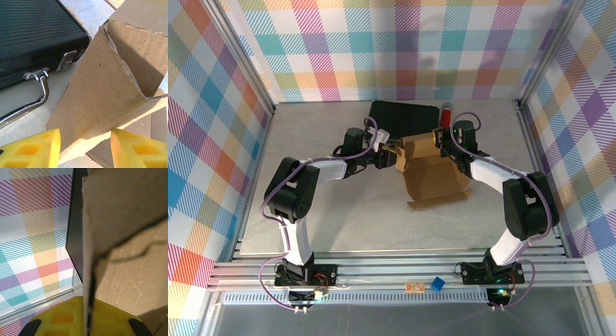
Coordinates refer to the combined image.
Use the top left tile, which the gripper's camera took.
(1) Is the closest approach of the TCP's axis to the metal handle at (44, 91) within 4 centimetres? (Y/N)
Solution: N.
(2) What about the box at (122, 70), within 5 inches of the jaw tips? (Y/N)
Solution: Y.
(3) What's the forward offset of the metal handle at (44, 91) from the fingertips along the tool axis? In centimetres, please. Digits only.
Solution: 9.1
